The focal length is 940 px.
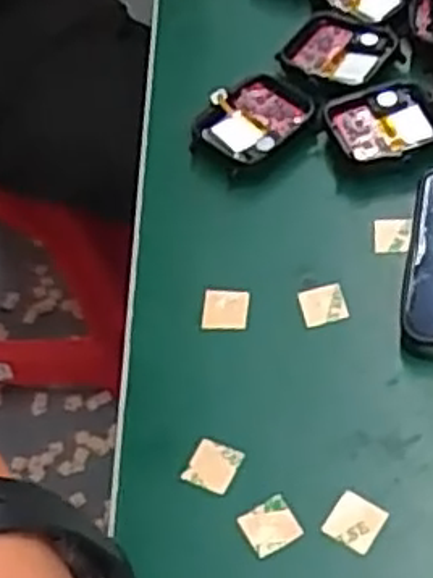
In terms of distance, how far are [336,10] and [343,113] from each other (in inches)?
2.48

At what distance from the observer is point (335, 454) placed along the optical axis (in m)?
0.294

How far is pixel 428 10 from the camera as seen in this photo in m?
0.387

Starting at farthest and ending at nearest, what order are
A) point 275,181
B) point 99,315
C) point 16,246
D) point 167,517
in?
point 16,246, point 99,315, point 275,181, point 167,517

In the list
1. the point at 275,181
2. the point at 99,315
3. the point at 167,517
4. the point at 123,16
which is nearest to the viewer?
the point at 167,517

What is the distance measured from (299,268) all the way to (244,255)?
0.070 ft

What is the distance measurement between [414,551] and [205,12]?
10.65 inches

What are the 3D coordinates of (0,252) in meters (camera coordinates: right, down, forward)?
(-0.294, -0.049, 1.341)

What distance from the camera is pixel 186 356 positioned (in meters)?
0.327

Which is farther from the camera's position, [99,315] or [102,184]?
[99,315]

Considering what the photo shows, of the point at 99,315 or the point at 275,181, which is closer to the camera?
the point at 275,181

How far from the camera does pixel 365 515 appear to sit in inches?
11.00

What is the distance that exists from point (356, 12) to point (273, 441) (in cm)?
20.3

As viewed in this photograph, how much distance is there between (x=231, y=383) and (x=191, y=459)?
3.1cm

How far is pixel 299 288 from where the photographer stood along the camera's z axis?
334mm

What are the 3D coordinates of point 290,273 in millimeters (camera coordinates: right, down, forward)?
(27, -5, 337)

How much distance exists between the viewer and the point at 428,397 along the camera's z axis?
30.1 cm

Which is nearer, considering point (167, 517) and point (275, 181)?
point (167, 517)

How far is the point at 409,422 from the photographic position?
0.297m

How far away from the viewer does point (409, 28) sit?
15.32 inches

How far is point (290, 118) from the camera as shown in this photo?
1.226 feet

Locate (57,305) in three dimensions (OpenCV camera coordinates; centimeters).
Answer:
(-20.8, 2.4, 127.6)

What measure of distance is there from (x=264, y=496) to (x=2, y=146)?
512mm
